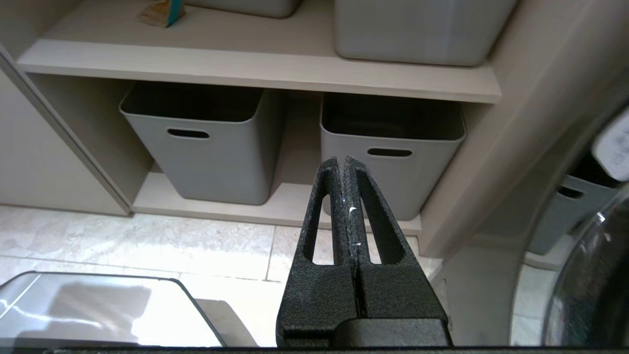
**Question:** Give me the range from the camera to point 422,157. Use a full sentence.
**Answer:** Measured from the camera, point 422,157 is 0.573 metres away.

**Question:** If I'm looking through this camera, how far away is point 284,118? Use a full sentence.
**Answer:** The camera is separated from point 284,118 by 0.927 metres.

**Question:** How far off is point 251,333 from whoever took this picture? Use a full sentence.
**Answer:** In this image, the depth of point 251,333 is roughly 0.660 metres.

